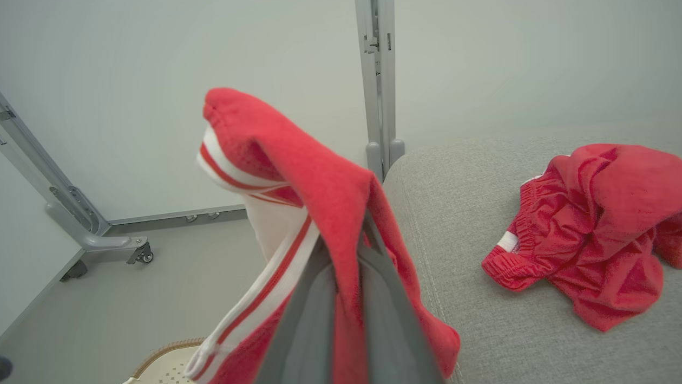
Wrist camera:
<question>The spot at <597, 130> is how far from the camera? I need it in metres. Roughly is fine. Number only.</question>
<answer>0.40</answer>
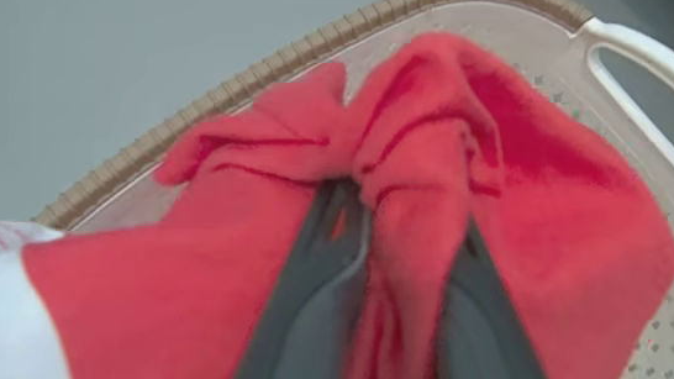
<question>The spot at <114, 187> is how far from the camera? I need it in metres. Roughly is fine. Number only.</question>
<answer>0.23</answer>
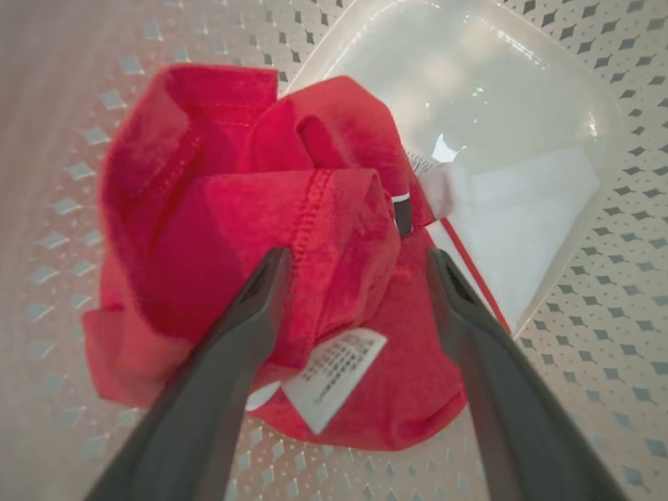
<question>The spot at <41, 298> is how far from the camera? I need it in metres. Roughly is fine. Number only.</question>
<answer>0.10</answer>
